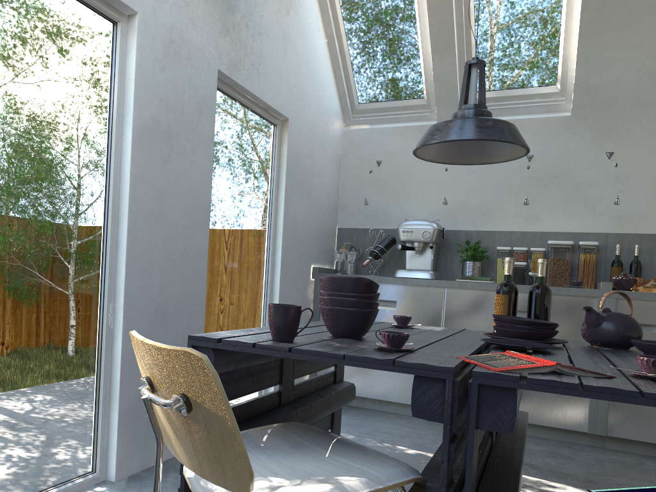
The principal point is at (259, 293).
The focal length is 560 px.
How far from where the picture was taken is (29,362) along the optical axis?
2.20 meters

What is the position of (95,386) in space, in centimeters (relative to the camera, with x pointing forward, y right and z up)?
(254, -75, -42)

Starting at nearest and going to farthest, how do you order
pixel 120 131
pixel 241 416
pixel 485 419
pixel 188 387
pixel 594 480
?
pixel 188 387
pixel 485 419
pixel 241 416
pixel 120 131
pixel 594 480

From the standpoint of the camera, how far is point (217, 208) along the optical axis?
335 centimetres

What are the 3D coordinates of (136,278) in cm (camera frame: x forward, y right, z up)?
(261, -57, 7)

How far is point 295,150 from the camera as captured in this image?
4138 mm

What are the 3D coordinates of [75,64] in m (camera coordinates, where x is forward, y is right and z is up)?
(2.32, -0.75, 0.95)

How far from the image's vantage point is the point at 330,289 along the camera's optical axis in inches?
74.1

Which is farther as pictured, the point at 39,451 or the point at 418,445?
the point at 418,445

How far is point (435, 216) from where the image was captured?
467 centimetres

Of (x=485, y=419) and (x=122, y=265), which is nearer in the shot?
(x=485, y=419)

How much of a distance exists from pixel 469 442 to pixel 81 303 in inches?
67.3

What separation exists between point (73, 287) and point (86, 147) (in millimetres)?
607

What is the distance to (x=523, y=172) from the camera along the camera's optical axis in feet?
14.4

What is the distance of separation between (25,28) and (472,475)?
212 cm

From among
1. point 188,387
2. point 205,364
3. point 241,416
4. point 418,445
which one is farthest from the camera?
point 418,445

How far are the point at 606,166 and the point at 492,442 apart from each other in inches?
124

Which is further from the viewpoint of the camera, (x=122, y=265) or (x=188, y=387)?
(x=122, y=265)

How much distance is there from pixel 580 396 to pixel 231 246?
99.2 inches

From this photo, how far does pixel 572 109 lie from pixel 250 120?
248 centimetres

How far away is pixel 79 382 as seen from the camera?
2452 mm

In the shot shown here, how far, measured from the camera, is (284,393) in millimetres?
2336

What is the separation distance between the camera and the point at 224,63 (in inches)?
125
